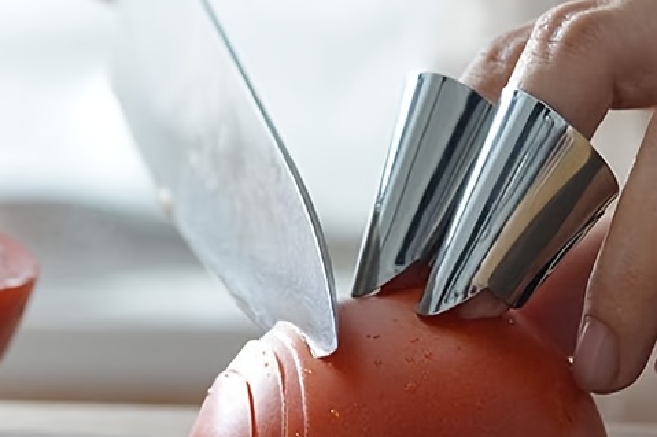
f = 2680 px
> Report the point-to-point distance between the tomato at x=403, y=411 and the knife at x=196, y=97.
A: 6.5 cm B: 12.3 cm
B
> Check if the point at x=168, y=40 is closer to camera than the tomato at x=403, y=411.
A: Yes B: No
B
> What's the distance from my viewpoint to the knife?
A: 52.9 cm B: 29.3 cm
A
> Of the two, the point at x=221, y=136 and the point at x=499, y=311, which is closest to the camera?
A: the point at x=221, y=136 B: the point at x=499, y=311
B
> How far off is the point at x=296, y=350 from whoever took this picture?
A: 43.9 cm B: 70.0 cm
A
